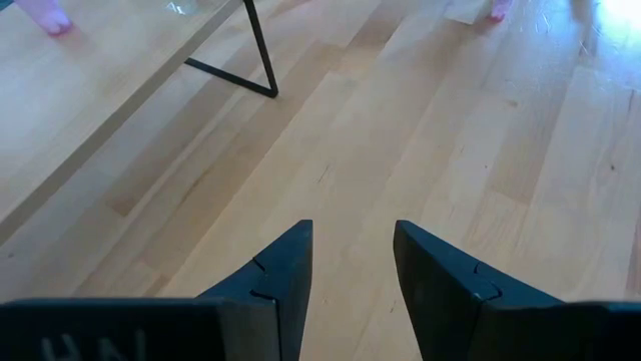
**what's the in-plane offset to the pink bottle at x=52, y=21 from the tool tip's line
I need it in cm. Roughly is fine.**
24 cm to the left; 9 cm up

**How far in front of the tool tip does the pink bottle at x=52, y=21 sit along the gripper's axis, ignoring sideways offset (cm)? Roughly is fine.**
roughly 21 cm

